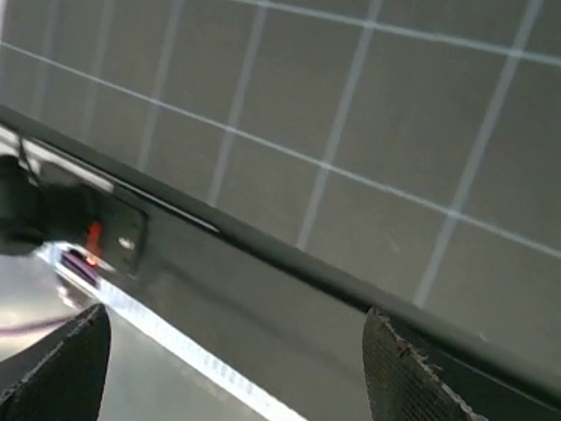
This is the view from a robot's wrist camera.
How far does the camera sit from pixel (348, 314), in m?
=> 0.453
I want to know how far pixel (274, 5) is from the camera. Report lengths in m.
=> 0.495
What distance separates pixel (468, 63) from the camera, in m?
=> 0.401
